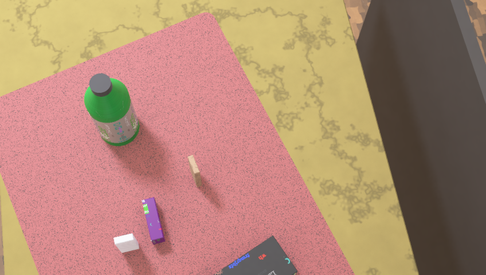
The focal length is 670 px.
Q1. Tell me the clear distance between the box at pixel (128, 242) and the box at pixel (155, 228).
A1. 2.1 cm

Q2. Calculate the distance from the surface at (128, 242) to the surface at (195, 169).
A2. 14.1 cm

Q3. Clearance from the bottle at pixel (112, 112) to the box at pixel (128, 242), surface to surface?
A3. 15.9 cm

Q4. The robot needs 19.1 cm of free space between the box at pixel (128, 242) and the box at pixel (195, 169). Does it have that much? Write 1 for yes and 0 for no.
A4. 0

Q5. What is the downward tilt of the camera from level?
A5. 69°

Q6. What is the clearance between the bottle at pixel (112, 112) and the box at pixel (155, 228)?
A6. 10.5 cm

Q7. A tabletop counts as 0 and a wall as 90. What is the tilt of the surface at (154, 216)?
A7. 1°

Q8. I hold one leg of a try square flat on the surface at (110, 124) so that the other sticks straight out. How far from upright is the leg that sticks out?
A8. 90°

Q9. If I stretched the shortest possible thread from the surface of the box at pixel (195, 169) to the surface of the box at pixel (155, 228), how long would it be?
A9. 6.7 cm

